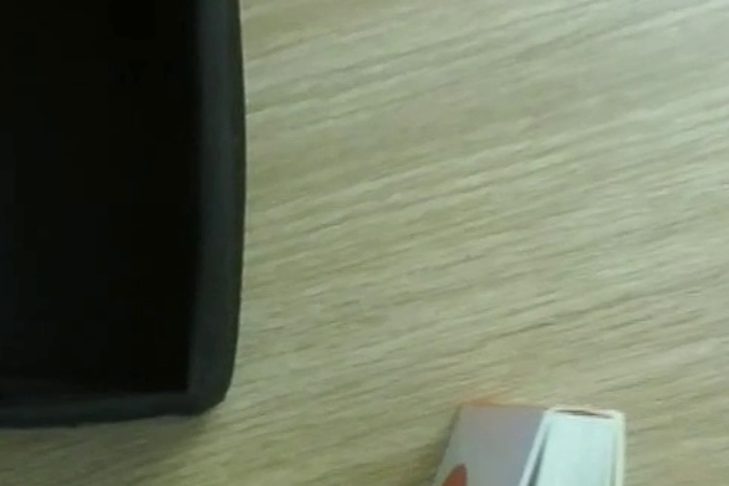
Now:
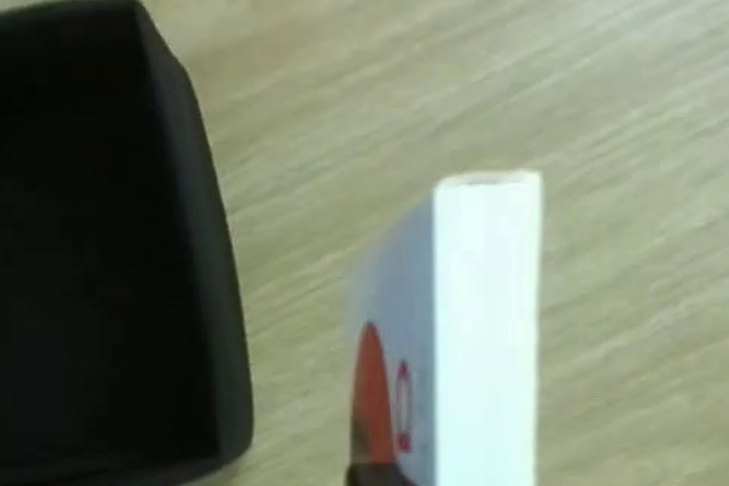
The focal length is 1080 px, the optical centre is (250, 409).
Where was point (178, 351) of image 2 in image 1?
[156, 266]
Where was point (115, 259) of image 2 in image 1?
[98, 139]
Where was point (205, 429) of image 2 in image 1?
[172, 368]
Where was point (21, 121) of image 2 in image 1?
out of view
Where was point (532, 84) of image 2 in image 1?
[650, 16]
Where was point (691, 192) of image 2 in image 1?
out of view
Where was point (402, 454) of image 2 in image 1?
moved
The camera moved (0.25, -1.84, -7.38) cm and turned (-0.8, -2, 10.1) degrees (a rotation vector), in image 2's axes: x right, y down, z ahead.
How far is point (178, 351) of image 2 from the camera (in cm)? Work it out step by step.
Same point in image 1: (156, 266)
Lens distortion: small
Corrected for the turn = (156, 266) rotated by (0.8, 2, -10.1) degrees = (169, 267)
Shift in y = 267 - 351 = -84 px
Pixels from centre = 267 - 409 = -142 px
Depth = (focal length * move down - pixels from centre * move ahead) / shift = (1080 * (-1.84) - (-142) * (-7.38)) / (-84) = (-1987.2 - 1047.96) / (-84) = -3035.16 / (-84) = 36.1 cm
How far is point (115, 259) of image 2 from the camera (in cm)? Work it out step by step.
Same point in image 1: (98, 139)
Lens distortion: small
Corrected for the turn = (98, 139) rotated by (0.8, 2, -10.1) degrees = (89, 152)
Shift in y = 152 - 259 = -107 px
Pixels from centre = 152 - 409 = -257 px
Depth = (focal length * move down - pixels from centre * move ahead) / shift = (1080 * (-1.84) - (-257) * (-7.38)) / (-107) = (-1987.2 - 1896.66) / (-107) = -3883.86 / (-107) = 36.3 cm
